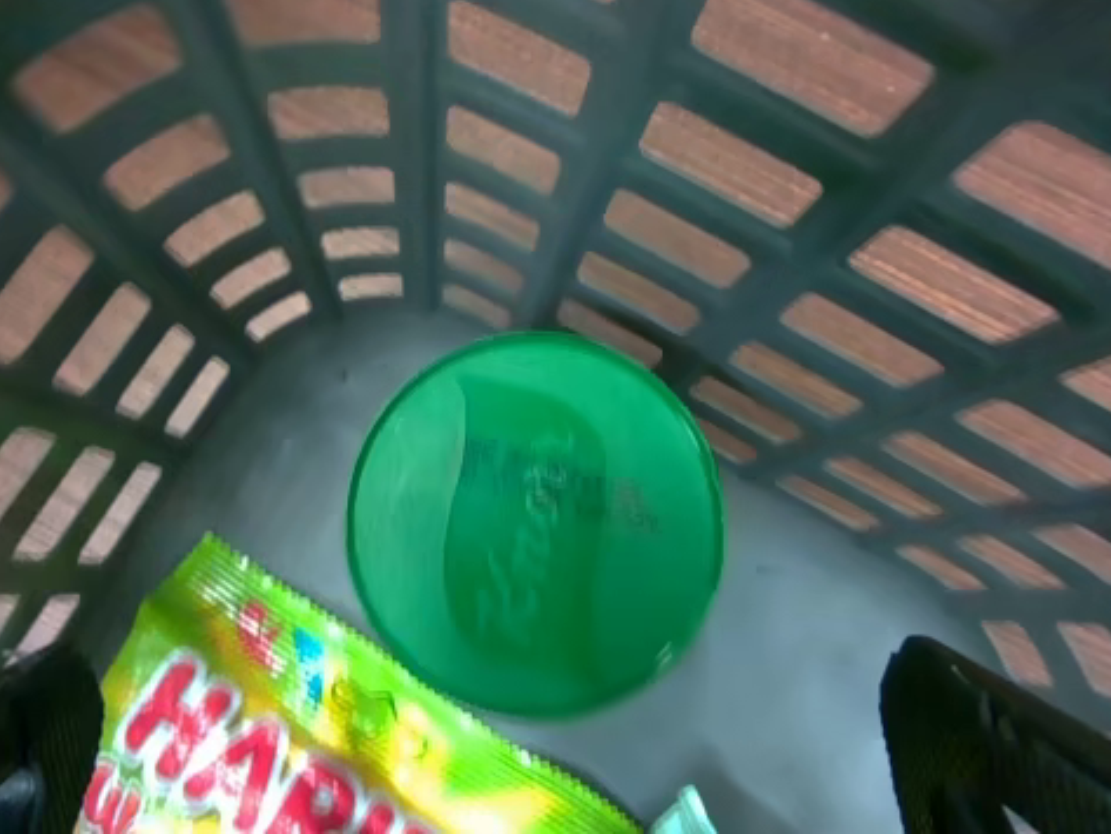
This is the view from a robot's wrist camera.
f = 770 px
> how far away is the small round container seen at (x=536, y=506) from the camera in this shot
I'd estimate 13.1 centimetres.
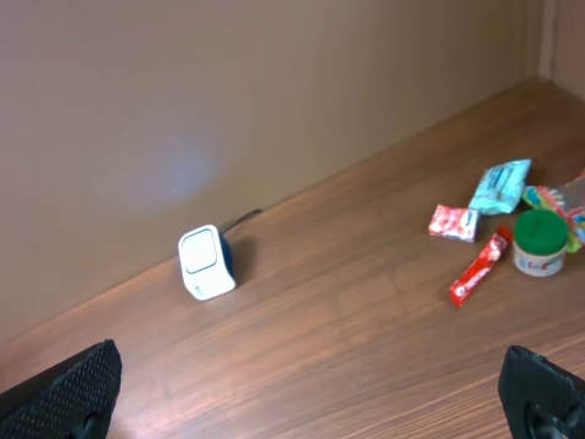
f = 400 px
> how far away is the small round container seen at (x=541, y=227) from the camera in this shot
I'd estimate 54.8 centimetres.
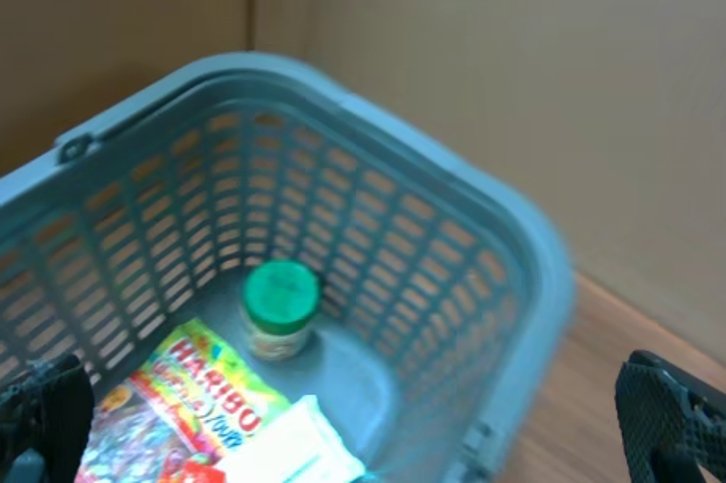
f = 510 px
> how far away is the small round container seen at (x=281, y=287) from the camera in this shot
I'd estimate 45.0 centimetres.
